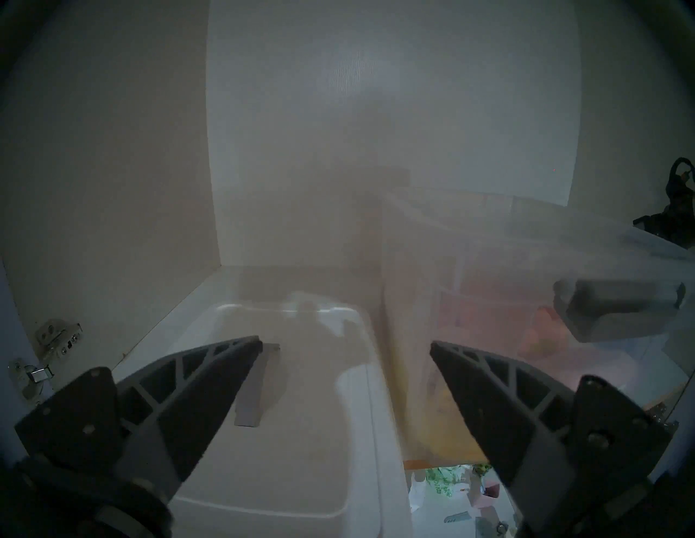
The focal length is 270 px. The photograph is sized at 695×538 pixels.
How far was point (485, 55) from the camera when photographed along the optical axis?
0.529 m

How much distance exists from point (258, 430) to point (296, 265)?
485mm

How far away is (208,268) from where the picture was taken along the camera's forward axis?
620 mm

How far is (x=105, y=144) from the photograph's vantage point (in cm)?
28.1

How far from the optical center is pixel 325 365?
1.113 ft

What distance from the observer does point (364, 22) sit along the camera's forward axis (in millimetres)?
500

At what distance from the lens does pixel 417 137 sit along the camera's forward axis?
59.9cm

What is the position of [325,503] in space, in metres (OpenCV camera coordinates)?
(-0.016, 0.187, 0.183)

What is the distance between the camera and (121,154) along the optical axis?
0.316 meters

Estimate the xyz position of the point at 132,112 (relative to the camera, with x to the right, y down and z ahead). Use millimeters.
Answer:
(-313, -229, 322)

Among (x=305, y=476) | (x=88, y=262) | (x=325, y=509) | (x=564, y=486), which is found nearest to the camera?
(x=564, y=486)

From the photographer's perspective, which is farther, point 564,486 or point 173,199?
point 173,199

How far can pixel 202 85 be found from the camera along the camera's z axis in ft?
1.693

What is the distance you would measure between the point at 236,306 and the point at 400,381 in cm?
32.0

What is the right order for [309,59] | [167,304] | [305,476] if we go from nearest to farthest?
[305,476] → [167,304] → [309,59]

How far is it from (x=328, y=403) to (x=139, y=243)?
1.209 ft

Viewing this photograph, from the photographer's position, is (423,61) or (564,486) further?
(423,61)

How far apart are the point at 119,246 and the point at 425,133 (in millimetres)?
639

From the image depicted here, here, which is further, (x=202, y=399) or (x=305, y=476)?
(x=305, y=476)

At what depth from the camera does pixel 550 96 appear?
56.1 centimetres

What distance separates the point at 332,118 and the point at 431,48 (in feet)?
0.914

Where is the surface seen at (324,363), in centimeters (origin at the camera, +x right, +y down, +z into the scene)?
(-2.7, 12.6, 34.3)

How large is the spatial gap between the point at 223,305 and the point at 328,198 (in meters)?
0.345
